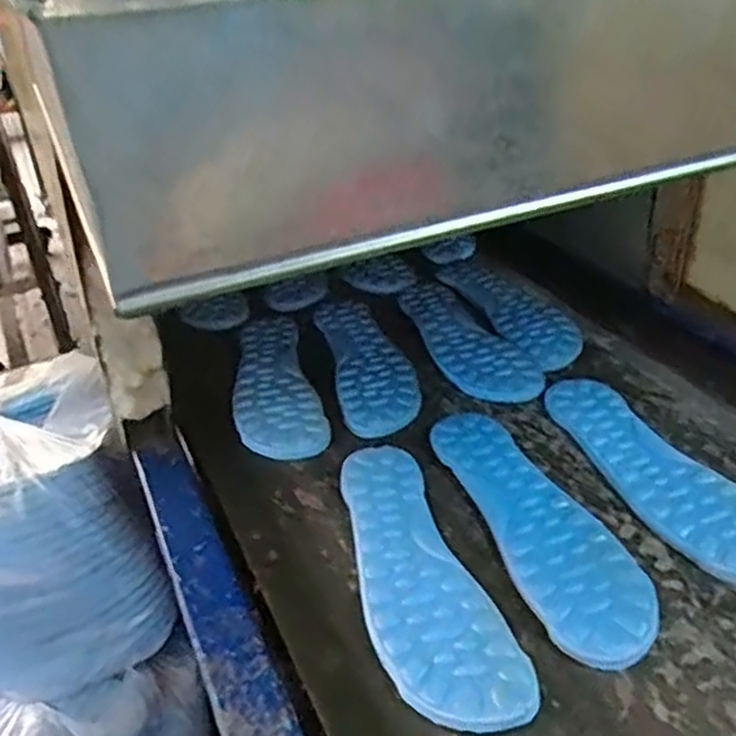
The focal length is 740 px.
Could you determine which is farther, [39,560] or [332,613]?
[39,560]

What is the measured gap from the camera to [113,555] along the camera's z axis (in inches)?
29.89

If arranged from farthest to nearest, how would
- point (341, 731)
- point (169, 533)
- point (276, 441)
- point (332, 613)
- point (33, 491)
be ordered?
1. point (33, 491)
2. point (276, 441)
3. point (169, 533)
4. point (332, 613)
5. point (341, 731)

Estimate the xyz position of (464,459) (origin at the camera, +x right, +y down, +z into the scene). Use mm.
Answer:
(79, 75, 602)

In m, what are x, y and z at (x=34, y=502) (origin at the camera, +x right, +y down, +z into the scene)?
(-0.330, 0.133, 0.730)

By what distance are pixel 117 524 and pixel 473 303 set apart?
1.451 ft

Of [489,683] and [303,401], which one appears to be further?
[303,401]

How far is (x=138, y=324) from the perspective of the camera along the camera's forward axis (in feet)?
1.891

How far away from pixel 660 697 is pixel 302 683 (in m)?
0.211

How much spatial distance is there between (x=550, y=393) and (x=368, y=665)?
0.321 m

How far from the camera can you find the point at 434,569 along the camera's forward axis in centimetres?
51.0

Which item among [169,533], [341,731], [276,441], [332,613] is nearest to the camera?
[341,731]

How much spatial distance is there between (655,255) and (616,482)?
333 millimetres

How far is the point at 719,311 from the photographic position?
2.587 feet

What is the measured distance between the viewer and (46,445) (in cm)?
76.7

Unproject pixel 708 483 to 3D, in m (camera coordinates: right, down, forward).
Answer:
(0.258, 0.088, 0.559)

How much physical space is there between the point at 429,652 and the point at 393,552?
84 millimetres

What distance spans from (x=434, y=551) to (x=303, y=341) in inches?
12.56

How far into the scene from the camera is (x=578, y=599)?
48.0cm

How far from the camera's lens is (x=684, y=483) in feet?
1.844

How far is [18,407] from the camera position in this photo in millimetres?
841

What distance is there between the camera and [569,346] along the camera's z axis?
0.737 meters

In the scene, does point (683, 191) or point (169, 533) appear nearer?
point (169, 533)
